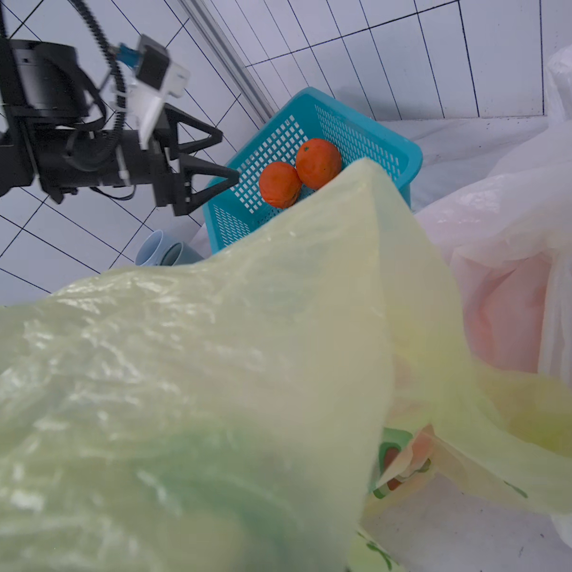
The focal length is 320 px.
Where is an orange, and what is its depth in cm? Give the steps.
Position in the image: (317, 153)
Edges: (299, 175), (335, 147)
Apparent size = sqrt((335 - 299)**2 + (175 - 147)**2) = 46 px
Real size ~ 7.0 cm
Depth = focal length * real size / apparent size = 320 * 7.0 / 46 = 48.7 cm
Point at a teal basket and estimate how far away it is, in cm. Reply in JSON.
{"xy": [314, 116], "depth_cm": 54.8}
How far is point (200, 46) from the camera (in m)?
0.704
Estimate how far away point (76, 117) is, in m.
0.330
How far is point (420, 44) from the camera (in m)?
0.421
